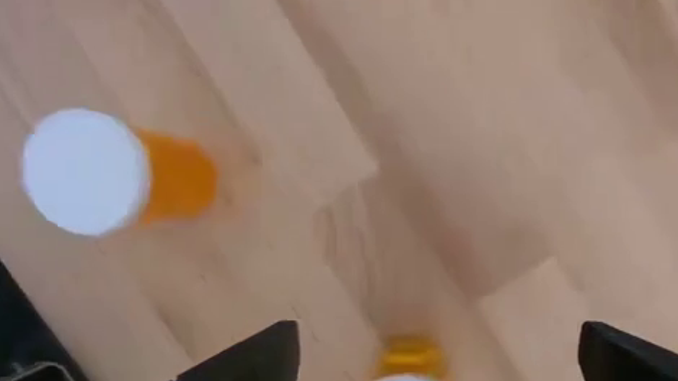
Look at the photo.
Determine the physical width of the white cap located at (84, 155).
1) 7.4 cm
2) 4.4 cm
2) 4.4 cm
